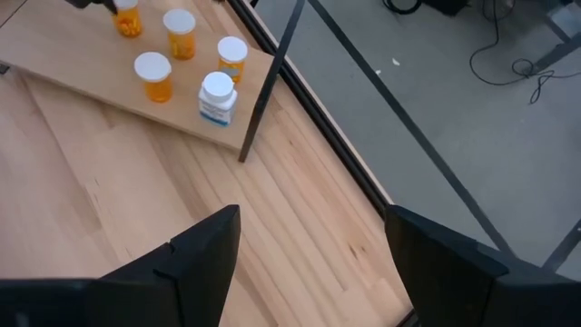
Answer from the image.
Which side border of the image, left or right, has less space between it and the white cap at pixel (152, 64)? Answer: Left.
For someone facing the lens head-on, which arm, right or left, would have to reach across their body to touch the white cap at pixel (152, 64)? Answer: Left.
